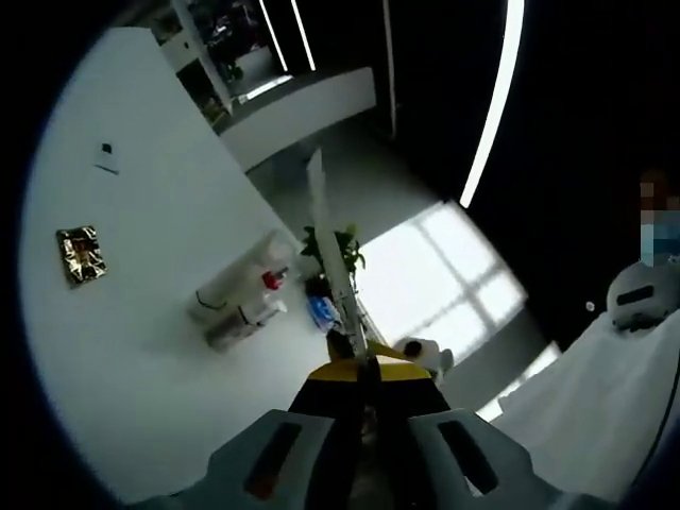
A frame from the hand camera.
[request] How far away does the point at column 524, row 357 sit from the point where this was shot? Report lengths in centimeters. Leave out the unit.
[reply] 201.8
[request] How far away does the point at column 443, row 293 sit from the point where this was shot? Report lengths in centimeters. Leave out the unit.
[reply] 237.4
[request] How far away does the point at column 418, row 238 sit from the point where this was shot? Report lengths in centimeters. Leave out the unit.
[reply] 261.0
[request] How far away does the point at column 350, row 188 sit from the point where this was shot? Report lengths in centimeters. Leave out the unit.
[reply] 286.9
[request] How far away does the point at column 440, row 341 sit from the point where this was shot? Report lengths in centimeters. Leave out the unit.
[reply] 220.3
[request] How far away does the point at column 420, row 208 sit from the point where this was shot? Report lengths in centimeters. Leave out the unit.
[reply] 274.0
